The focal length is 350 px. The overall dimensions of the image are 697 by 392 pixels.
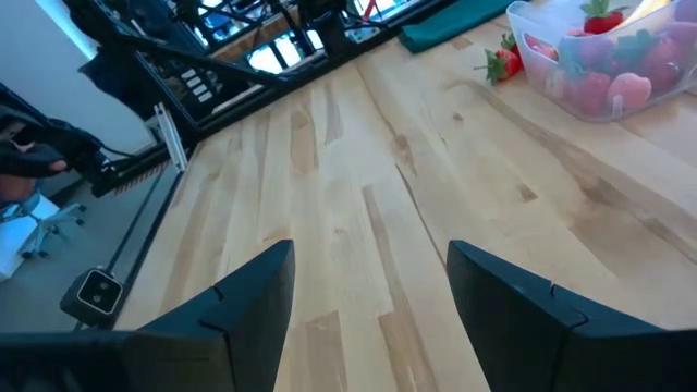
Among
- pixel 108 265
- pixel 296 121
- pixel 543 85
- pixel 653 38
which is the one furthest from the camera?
pixel 108 265

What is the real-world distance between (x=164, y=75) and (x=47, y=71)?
329.9cm

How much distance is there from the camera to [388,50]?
25.63 inches

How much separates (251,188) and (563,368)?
0.466 meters

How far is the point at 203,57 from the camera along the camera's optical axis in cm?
68.8

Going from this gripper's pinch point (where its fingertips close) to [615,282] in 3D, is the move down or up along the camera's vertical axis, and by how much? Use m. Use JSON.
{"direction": "down", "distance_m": 0.031}

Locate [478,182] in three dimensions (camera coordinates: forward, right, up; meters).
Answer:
(0.307, 0.112, 0.012)

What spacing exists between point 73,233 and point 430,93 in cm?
386.8

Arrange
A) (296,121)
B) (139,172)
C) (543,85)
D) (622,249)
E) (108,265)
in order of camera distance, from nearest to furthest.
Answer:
(622,249) < (543,85) < (296,121) < (139,172) < (108,265)

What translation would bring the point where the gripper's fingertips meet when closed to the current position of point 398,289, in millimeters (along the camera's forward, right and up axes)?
(155, 26, -51)

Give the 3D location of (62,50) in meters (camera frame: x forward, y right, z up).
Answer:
(3.003, -2.451, 1.246)

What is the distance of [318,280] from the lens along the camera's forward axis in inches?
12.10

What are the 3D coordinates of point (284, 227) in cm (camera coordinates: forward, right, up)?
(38.8, -7.0, -3.4)

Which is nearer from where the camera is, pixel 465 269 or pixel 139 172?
pixel 465 269

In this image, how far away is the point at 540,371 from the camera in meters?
0.066

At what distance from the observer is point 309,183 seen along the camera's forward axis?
0.430 m

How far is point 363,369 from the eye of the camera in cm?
23.0

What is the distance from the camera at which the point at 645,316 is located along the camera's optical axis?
0.602ft

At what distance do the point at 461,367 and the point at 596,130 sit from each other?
224 mm

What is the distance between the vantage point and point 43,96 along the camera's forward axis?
10.166 ft

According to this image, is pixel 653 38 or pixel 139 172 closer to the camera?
pixel 653 38

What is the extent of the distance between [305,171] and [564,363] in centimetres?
41.4

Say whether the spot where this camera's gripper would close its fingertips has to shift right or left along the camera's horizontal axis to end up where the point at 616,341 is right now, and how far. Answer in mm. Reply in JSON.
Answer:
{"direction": "right", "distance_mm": 28}

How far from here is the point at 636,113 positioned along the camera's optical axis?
0.930ft

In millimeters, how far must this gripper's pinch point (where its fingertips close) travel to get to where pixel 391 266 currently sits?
180

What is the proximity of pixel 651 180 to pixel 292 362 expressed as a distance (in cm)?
28.0

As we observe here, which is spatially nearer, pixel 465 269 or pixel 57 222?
pixel 465 269
